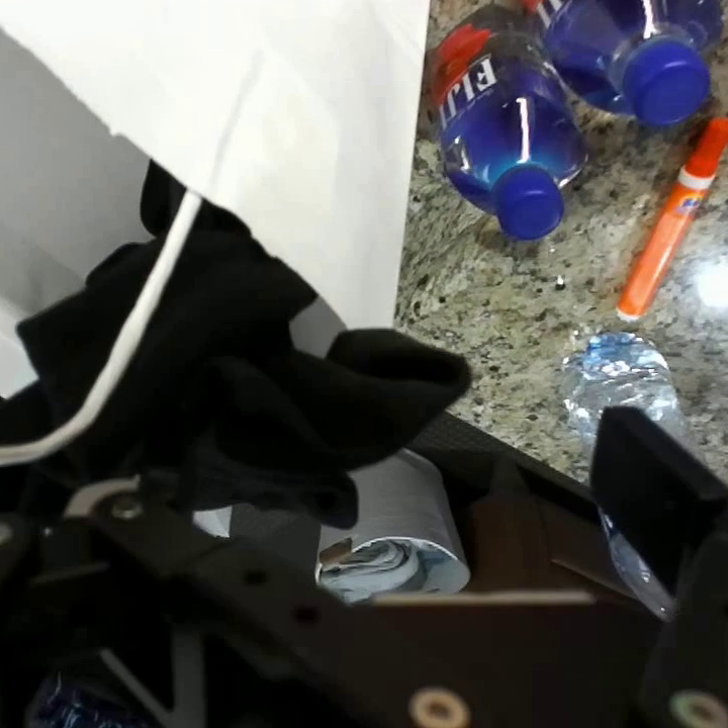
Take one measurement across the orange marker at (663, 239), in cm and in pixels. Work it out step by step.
Real span ≈ 12.7 cm
Endpoints: (624, 319), (725, 118)
Span in the image = sqrt((725 - 624)^2 + (319 - 118)^2) = 225 px
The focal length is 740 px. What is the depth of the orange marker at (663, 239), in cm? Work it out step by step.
Distance from the camera = focal length * real span / span in the image = 740 * 12.7 / 225 = 41.8 cm
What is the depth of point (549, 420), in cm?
55.3
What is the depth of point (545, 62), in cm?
38.2
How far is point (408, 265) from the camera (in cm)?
49.1
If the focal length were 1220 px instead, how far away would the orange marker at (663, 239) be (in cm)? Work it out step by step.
Distance from the camera = focal length * real span / span in the image = 1220 * 12.7 / 225 = 68.9 cm
